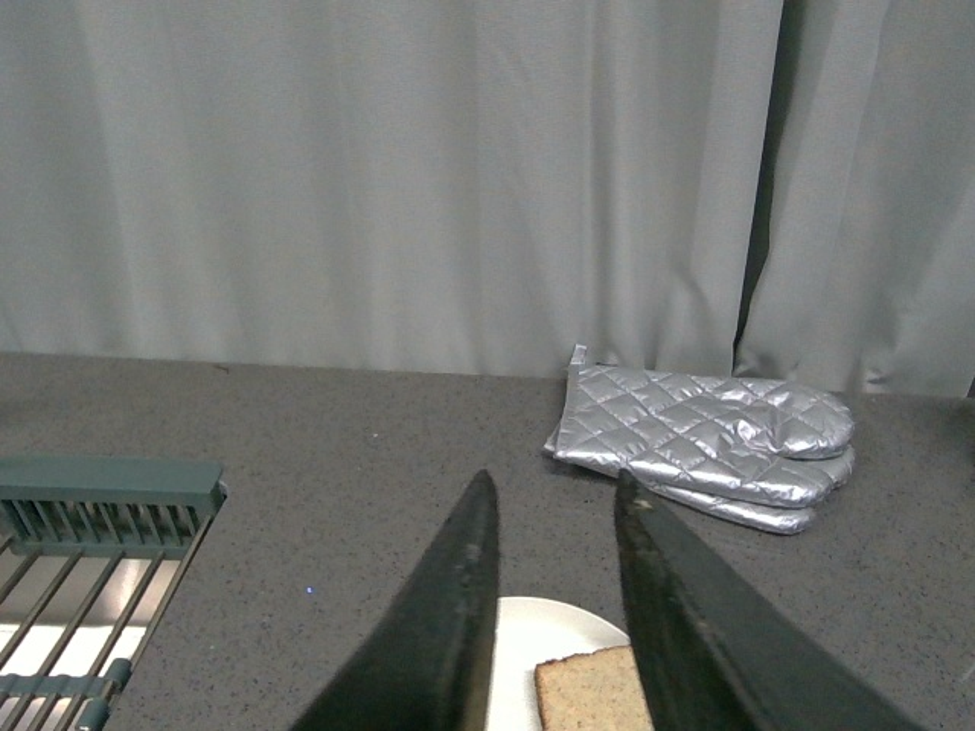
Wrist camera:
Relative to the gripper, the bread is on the right.
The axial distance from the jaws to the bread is 126mm.
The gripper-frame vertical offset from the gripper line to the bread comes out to 258mm down.
